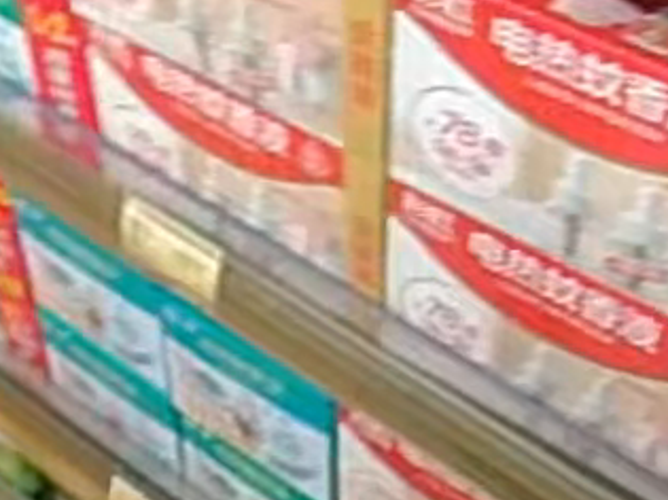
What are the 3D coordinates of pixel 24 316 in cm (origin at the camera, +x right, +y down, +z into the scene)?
(-20.7, 4.5, 90.6)

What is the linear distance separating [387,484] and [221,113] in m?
0.230

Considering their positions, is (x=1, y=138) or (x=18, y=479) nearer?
(x=1, y=138)

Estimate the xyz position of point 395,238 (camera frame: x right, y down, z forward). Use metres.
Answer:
(0.027, -0.005, 0.563)

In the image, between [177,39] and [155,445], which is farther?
[155,445]

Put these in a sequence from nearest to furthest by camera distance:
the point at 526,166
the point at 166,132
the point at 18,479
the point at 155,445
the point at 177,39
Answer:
the point at 526,166 → the point at 177,39 → the point at 166,132 → the point at 155,445 → the point at 18,479

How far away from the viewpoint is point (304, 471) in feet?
2.486

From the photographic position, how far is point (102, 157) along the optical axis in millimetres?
683

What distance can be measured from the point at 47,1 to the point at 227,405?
0.832 ft

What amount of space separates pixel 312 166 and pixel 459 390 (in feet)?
0.411

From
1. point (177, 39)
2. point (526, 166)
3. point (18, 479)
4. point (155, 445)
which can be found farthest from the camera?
point (18, 479)

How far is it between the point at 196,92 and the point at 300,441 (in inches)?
9.10

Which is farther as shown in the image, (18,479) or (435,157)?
(18,479)

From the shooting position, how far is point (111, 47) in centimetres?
62.5

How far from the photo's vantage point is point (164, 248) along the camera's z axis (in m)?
0.671

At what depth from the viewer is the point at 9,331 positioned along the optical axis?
3.063ft

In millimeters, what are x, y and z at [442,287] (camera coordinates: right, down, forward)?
(46, 16, 560)

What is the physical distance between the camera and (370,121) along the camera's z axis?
521 mm

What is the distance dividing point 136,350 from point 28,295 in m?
0.096

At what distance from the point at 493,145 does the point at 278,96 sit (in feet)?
0.361

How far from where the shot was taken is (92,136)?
0.681m

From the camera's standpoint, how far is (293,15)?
0.515 m

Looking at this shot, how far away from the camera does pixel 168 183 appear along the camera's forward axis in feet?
2.152
